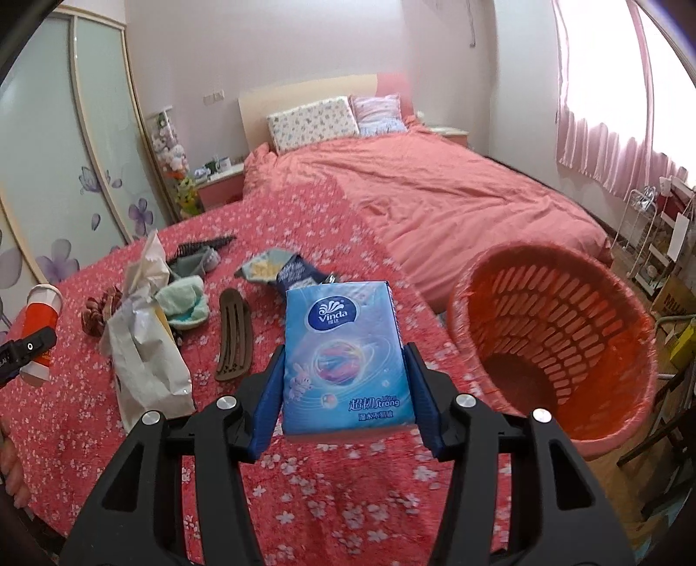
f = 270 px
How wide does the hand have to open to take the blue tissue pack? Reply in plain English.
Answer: The span of the blue tissue pack from edge to edge is 4.6 cm.
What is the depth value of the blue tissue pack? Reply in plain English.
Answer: Looking through the camera, the blue tissue pack is about 9.5 cm away.
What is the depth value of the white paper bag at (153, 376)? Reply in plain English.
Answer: Looking through the camera, the white paper bag at (153, 376) is about 15.6 cm away.
